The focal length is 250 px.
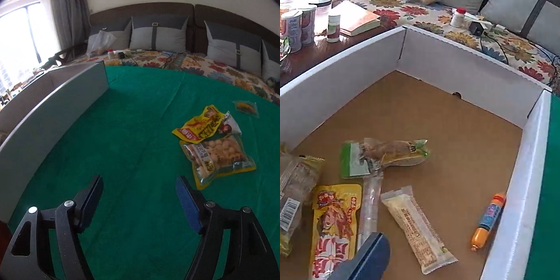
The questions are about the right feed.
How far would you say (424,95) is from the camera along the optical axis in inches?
18.68

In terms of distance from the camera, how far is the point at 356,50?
364 millimetres

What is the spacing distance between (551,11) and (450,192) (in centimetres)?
123.3

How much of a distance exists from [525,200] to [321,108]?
1.002ft

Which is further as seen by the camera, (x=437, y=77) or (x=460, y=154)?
(x=437, y=77)

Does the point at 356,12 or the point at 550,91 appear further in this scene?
the point at 356,12

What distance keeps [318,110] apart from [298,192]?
0.152 meters

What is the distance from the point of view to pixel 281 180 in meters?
0.236

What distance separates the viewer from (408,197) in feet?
0.960

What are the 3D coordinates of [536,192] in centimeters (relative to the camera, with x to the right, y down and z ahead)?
(11.5, 5.1, 22.4)

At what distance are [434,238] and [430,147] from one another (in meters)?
0.155

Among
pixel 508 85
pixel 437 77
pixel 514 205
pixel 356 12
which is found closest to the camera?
pixel 514 205

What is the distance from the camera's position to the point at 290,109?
291 millimetres

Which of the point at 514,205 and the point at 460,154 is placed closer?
the point at 514,205

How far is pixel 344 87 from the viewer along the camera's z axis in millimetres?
388

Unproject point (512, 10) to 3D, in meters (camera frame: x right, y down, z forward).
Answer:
(0.457, -0.717, 1.155)

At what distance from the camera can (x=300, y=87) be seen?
28.9 cm

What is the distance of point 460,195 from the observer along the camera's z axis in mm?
330

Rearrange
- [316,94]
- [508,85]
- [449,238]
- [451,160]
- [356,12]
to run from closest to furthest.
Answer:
[449,238], [316,94], [451,160], [508,85], [356,12]

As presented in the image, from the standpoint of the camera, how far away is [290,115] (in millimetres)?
295

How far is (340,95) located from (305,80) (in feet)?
0.315

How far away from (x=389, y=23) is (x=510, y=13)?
0.654 m

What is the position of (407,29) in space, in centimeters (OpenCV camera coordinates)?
(-3.4, -21.9, 46.4)
